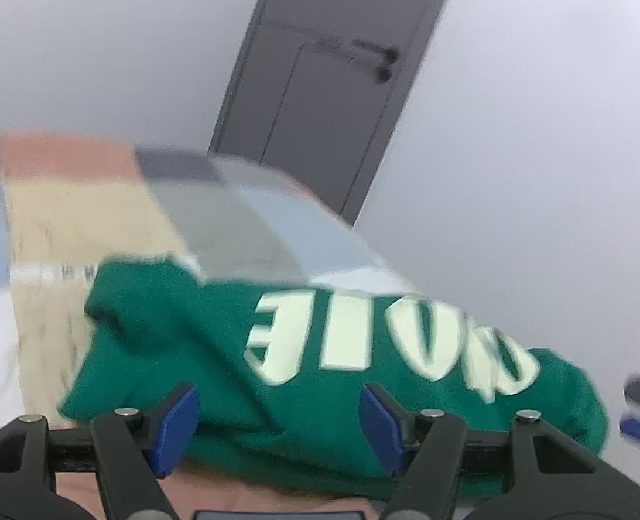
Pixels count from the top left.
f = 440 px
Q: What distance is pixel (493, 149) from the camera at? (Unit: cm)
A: 105.6 centimeters or so.
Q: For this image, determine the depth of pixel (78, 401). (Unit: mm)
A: About 266 millimeters from the camera.
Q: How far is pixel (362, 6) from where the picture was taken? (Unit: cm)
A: 133.2 centimeters, roughly.
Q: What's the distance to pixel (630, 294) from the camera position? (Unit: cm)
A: That's 80.2 centimeters.
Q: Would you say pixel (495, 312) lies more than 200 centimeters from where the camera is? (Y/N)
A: N
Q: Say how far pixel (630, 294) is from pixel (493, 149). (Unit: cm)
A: About 49.9 centimeters apart.
